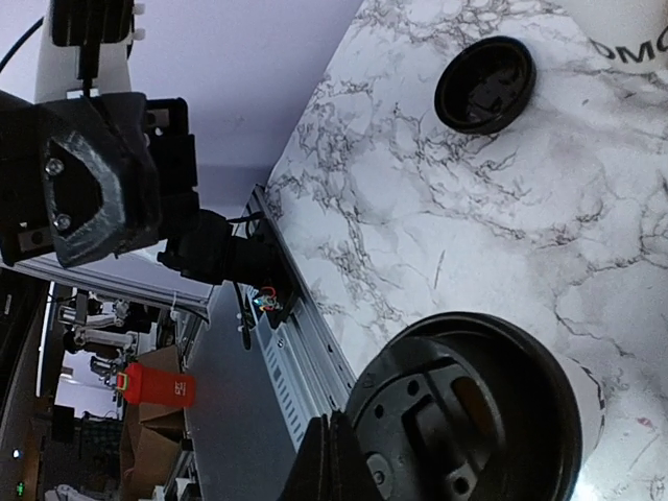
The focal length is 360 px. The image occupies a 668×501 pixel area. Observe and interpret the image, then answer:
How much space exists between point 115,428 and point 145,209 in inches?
130.95

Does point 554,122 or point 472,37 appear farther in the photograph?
point 472,37

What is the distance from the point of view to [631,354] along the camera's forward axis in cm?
12.9

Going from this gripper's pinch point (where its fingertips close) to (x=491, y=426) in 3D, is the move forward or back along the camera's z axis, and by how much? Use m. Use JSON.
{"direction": "back", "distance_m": 0.019}

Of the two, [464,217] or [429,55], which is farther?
[429,55]

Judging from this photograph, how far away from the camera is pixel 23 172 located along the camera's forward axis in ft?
0.37

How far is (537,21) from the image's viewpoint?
0.711ft

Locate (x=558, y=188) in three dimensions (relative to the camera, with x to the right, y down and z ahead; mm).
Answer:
(144, -36, 188)

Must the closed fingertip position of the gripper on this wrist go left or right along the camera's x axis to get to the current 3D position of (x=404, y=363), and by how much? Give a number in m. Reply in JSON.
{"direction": "right", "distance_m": 0.023}

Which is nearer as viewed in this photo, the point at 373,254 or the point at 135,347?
the point at 373,254

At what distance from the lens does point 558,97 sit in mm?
196

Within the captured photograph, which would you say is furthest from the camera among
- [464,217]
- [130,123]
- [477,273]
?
[464,217]

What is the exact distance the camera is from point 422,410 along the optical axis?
0.315ft

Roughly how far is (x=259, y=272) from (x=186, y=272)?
3.86 inches

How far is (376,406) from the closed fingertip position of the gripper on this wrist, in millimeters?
24

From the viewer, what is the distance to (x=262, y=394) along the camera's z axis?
1.438ft

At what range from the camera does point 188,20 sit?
0.47 meters

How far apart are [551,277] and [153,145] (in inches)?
8.93

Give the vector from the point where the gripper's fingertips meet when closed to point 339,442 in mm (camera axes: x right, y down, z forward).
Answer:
(2, -6, -17)

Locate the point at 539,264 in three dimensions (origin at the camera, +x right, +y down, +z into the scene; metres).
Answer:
(0.128, 0.010, 0.191)

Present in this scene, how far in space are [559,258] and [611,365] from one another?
69mm

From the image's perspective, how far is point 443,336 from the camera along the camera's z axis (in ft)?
0.34

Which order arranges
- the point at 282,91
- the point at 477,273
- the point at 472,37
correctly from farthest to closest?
the point at 282,91 > the point at 472,37 > the point at 477,273

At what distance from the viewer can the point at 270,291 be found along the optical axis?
438 millimetres

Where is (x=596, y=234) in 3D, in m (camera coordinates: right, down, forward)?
(0.151, -0.007, 0.162)

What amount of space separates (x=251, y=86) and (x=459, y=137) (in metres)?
0.41

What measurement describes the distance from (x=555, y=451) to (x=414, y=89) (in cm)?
34.2
